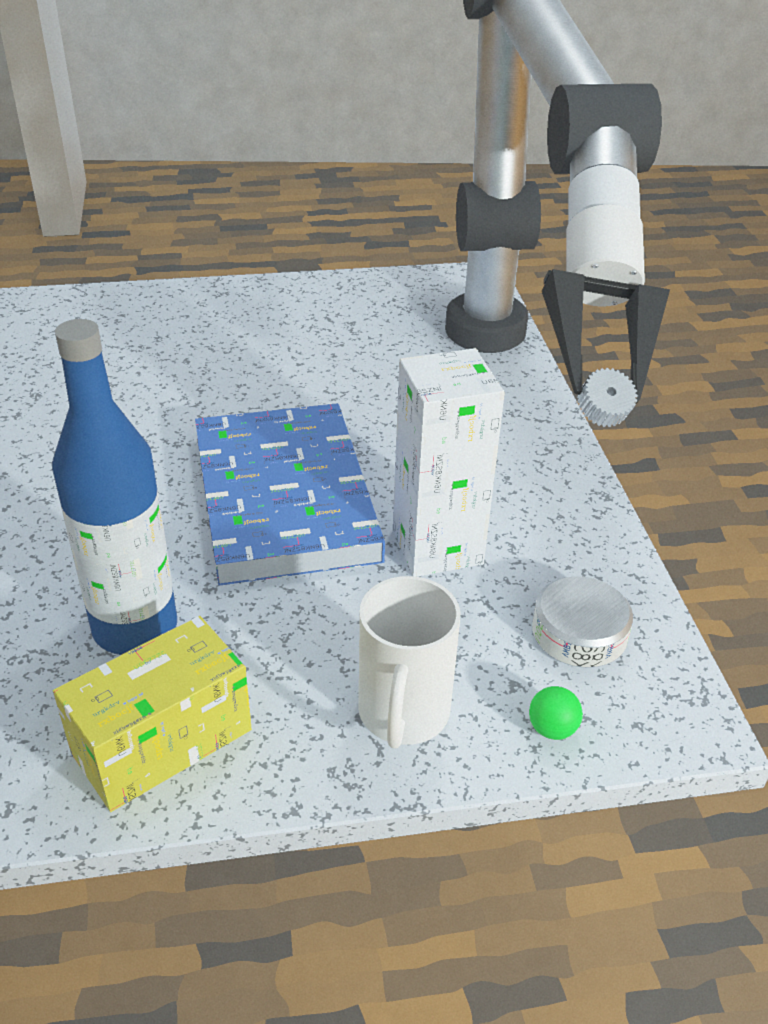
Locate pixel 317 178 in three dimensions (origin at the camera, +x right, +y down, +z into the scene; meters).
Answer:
(-0.232, -1.163, 3.559)

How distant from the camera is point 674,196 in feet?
11.541

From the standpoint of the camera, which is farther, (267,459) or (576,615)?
(267,459)

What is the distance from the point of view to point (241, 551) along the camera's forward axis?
94.8cm

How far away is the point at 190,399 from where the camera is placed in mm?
1180

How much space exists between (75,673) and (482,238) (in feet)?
2.187

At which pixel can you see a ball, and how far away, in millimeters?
(555,712), 802 millimeters

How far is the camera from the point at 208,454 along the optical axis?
1057mm

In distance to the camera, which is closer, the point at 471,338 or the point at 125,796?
the point at 125,796

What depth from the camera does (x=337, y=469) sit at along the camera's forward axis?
3.424ft

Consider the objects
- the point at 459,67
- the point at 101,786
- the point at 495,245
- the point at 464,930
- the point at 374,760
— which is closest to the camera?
the point at 101,786

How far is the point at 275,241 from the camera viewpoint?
3.187m

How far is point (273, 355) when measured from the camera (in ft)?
4.120

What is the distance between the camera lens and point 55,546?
988 millimetres

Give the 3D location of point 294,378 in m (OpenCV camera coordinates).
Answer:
(-0.107, -0.159, 1.219)

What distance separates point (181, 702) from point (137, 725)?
0.117 feet

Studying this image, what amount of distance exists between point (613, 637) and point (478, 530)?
16.2cm

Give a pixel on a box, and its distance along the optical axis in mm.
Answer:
[445, 459], 882 mm

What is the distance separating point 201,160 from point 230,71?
13.09 inches
